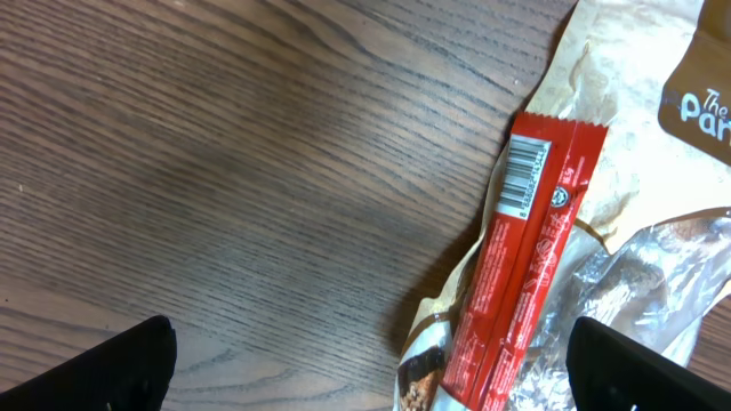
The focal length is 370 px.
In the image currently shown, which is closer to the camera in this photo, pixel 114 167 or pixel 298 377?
pixel 114 167

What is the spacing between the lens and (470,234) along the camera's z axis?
0.171 metres

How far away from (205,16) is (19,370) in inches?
7.32

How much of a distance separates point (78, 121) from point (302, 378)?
15.2 cm

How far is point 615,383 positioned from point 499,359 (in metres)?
0.088

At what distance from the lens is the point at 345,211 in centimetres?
16.5

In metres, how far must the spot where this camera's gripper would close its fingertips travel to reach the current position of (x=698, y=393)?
0.065

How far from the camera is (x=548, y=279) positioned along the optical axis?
0.145 meters

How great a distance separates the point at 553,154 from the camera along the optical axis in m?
0.145

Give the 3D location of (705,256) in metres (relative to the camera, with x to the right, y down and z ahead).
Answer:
(0.144, 0.021, 0.157)

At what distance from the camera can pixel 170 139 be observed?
0.153 metres

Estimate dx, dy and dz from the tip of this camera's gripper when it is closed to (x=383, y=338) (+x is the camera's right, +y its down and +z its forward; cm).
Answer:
(0.9, 3.1, 8.7)

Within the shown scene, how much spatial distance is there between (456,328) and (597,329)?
0.324 ft

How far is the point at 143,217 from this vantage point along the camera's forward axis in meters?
0.160

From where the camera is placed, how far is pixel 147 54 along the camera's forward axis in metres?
0.144

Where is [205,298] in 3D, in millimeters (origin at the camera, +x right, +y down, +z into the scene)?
(-75, 43, 171)

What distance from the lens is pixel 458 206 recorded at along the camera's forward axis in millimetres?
167

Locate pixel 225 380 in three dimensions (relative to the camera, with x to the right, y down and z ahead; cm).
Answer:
(-7.0, 8.7, 18.3)

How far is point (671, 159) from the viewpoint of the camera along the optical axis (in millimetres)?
140

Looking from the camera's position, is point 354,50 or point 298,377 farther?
point 298,377

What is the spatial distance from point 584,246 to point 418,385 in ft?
0.306

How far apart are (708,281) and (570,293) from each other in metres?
0.065

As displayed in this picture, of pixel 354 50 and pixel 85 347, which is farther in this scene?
pixel 85 347

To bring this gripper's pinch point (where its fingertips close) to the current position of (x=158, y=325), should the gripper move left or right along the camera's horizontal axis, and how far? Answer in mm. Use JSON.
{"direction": "left", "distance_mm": 47}

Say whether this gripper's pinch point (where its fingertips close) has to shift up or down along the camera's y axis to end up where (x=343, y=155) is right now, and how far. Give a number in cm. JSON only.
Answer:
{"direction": "up", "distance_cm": 5.5}
